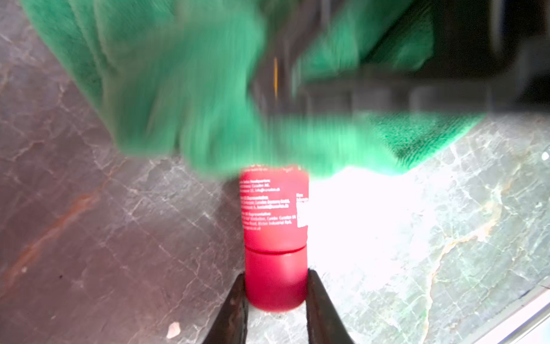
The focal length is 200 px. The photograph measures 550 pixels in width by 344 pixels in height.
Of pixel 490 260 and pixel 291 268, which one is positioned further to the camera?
pixel 490 260

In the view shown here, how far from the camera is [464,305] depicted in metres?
0.133

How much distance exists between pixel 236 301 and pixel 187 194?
0.179ft

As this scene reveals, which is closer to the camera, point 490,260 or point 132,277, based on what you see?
point 132,277

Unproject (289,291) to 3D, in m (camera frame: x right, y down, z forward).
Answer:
(0.006, 0.044, 0.079)

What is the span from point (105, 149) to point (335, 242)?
5.06 inches

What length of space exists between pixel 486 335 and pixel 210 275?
19.1 centimetres

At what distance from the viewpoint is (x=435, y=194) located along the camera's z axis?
12.4cm

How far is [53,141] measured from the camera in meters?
0.093

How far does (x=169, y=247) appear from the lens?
0.104 m

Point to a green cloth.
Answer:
(185, 85)

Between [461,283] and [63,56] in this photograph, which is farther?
[461,283]

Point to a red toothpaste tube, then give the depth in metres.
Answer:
(274, 207), 0.078 metres

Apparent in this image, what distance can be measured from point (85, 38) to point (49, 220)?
8.0cm

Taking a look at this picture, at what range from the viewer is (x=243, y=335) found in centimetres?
7.4

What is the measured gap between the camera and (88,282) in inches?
3.95

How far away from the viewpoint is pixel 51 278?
0.098 metres

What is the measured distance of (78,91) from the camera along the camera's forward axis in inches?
3.66

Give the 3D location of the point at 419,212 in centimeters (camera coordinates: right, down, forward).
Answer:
(9.0, 2.3, 12.3)
